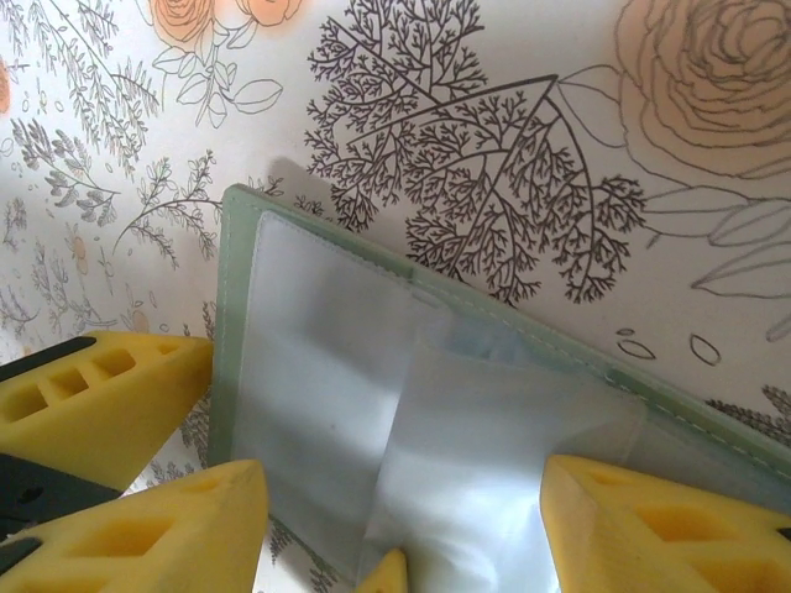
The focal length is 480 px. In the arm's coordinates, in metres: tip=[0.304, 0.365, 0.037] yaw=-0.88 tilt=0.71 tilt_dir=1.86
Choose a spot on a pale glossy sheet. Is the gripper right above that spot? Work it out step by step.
Pale glossy sheet: at (494, 458)
Going straight down, the gripper lands at: (441, 453)
Gap right in the image ≈ 0.011 m
Gap up in the image ≈ 0.001 m
Image right, in the arm's axes = (cos(yaw), sin(yaw)) = (cos(-0.88), sin(-0.88)) = (0.637, -0.771)
Image up, in the arm's axes = (-sin(yaw), cos(yaw)) = (0.771, 0.637)
Move = gap right × image right + gap up × image up = 0.011 × (0.637, -0.771) + 0.001 × (0.771, 0.637) = (0.008, -0.008) m
New position = tip + move = (0.304, 0.365) + (0.008, -0.008) = (0.312, 0.357) m
Length of the move = √(0.008² + (-0.008)²) = 0.011 m
Lined up (within 0.02 m)? 0.011 < 0.02, so yes
